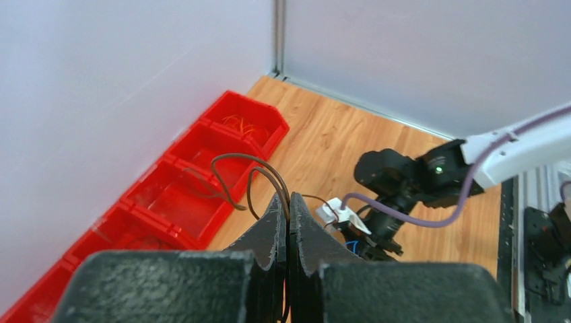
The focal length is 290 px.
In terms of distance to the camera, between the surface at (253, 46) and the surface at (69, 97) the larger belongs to the surface at (253, 46).
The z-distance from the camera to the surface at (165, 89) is 54.7 centimeters.
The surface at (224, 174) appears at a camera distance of 67.0 centimeters.
